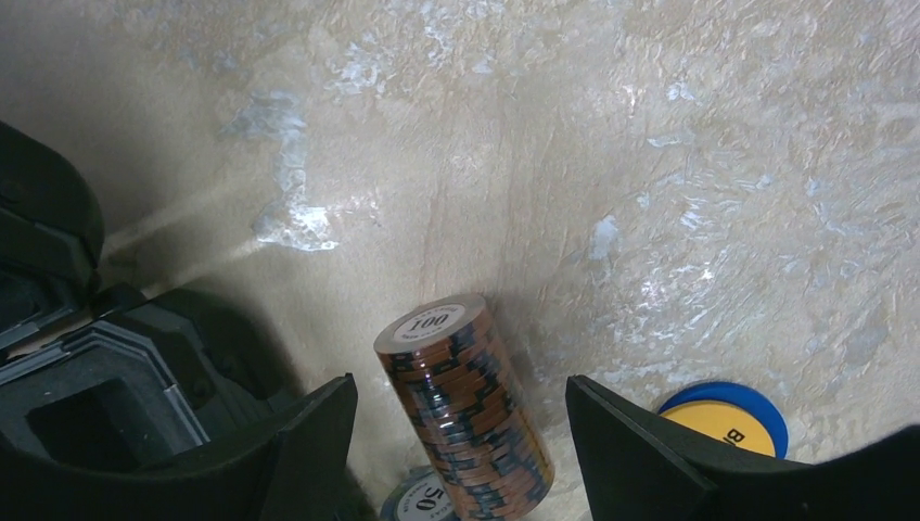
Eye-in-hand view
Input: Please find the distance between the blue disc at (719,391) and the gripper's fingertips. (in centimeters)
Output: ~9.7 cm
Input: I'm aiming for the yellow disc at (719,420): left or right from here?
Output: right
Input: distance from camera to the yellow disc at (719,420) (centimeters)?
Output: ~16.7 cm
